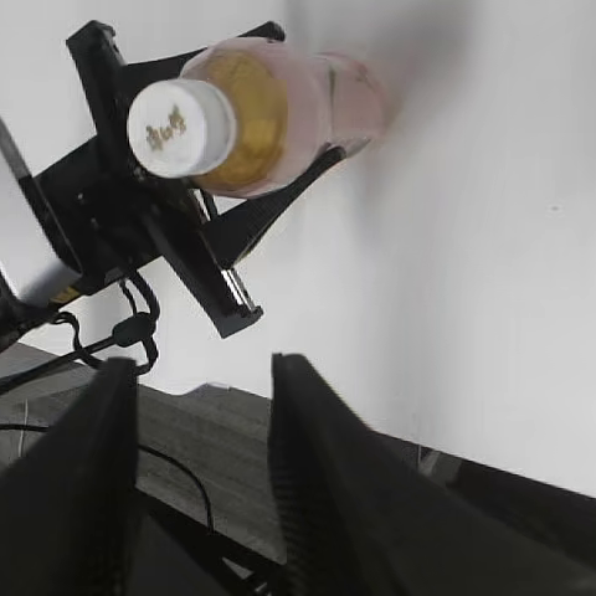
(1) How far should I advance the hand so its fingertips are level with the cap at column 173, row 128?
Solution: Roughly 0.099 m.
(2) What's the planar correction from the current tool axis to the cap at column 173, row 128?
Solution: Left 0.008 m; up 0.035 m.
